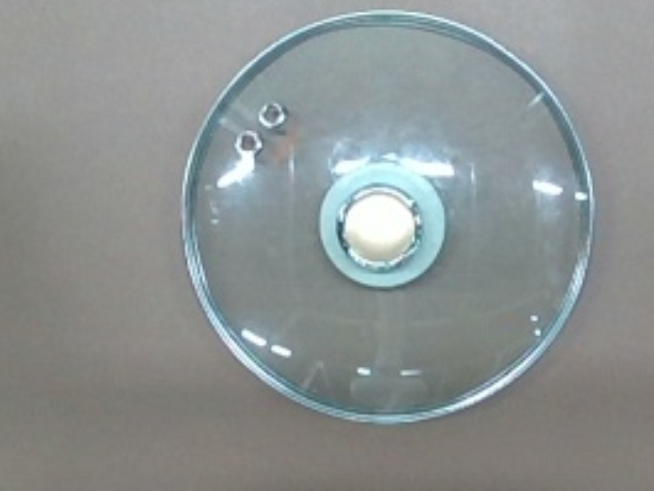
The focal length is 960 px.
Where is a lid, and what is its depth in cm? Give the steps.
Location: (388, 188)
Edge pixels: (183, 217), (591, 217)
Span in the image = 591 - 183 = 408 px
Physical span ~ 23.9 cm
Depth = focal length * physical span / span in the image = 960 * 23.9 / 408 = 56.2 cm
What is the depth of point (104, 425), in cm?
58.4
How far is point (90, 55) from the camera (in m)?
0.554
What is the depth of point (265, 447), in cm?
58.3
